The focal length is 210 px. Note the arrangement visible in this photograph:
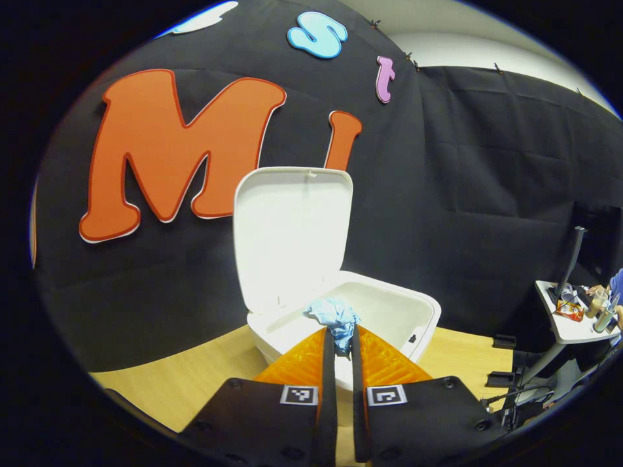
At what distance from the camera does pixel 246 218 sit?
0.782 feet

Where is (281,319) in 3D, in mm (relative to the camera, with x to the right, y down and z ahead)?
(-48, 141, 281)

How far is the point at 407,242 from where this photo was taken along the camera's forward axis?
2.994ft

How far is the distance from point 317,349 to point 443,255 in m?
0.947

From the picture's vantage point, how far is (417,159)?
0.861 meters

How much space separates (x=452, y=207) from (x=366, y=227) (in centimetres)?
42.2

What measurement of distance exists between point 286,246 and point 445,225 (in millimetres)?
833

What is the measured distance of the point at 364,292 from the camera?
34.1 cm

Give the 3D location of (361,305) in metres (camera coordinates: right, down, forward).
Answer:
(0.088, 0.148, 0.352)

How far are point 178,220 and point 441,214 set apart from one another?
978mm

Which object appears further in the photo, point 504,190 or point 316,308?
point 504,190

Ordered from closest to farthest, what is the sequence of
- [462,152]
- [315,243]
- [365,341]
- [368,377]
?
[368,377] → [365,341] → [315,243] → [462,152]

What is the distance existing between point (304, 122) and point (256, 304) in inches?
20.11

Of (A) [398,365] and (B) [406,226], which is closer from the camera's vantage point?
(A) [398,365]

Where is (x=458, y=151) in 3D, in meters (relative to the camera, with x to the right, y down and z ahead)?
(0.669, -0.452, 0.734)

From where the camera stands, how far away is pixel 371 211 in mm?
862

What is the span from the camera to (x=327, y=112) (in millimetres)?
549

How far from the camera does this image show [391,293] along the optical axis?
1.005 ft

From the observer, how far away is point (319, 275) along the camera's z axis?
1.136 feet

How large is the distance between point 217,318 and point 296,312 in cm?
29.5

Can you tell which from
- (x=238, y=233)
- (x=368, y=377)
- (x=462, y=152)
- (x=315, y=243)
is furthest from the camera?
(x=462, y=152)

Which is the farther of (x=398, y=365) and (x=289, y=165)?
(x=289, y=165)

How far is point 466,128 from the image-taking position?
68.1 centimetres
